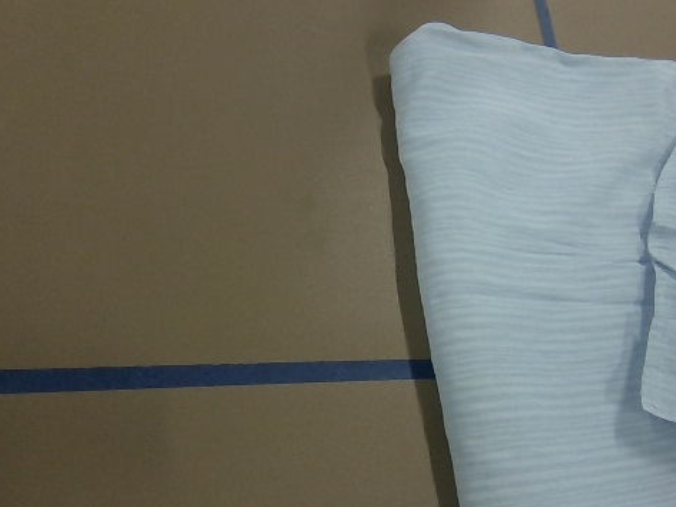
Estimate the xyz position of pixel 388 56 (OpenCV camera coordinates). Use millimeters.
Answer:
(30, -115, 396)

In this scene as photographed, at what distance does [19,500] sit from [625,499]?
275mm

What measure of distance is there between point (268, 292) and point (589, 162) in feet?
0.694

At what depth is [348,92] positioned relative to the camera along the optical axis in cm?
37.7

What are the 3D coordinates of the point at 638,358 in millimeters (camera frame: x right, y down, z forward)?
(162, 57, 355)

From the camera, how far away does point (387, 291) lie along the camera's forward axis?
1.098 feet

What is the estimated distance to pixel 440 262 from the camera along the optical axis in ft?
1.090

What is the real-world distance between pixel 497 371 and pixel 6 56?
28.1cm

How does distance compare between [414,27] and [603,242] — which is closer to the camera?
[603,242]

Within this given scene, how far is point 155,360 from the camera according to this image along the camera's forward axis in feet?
0.947

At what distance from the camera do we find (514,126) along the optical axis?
0.391 m

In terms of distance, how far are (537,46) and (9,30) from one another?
0.963 ft

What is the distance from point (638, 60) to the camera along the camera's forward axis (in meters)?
0.433

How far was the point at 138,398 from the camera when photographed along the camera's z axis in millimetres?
280

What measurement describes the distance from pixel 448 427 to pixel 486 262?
88mm

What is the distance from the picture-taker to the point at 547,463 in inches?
12.44

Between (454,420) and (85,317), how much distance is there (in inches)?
6.77

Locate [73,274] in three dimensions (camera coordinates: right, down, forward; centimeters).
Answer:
(-11.6, 0.9, 29.4)

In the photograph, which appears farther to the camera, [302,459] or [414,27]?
[414,27]

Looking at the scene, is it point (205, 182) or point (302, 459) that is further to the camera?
point (205, 182)

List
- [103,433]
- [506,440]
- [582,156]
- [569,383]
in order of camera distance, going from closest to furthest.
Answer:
[103,433]
[506,440]
[569,383]
[582,156]

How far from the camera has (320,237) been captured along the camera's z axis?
33.6 centimetres

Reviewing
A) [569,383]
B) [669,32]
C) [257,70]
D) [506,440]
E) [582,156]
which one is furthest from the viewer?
[669,32]
